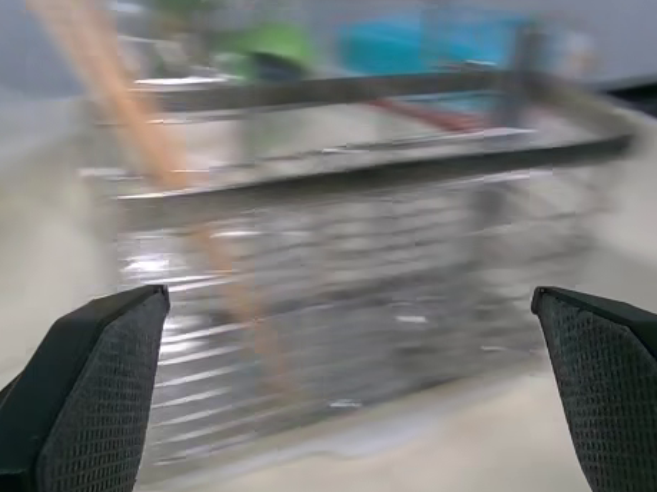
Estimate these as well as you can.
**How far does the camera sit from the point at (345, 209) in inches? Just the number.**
8.1

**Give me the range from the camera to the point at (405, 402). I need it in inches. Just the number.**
10.8

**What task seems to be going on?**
Possibly handling a stick at a wire rack

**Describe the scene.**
A blurry view shows a silvery wire rack or basket on a pale surface, with a long light-brown stick slanting across its left side. Blurred green and blue items are visible toward the back. Two dark, textured gripper fingers reach in from the lower left and right.

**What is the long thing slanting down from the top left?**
A light-brown, wooden-looking stick

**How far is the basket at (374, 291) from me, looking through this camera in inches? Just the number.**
9.2

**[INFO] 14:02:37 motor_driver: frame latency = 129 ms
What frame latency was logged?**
The logged frame latency was 129 ms.

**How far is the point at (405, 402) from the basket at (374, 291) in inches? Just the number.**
2.9

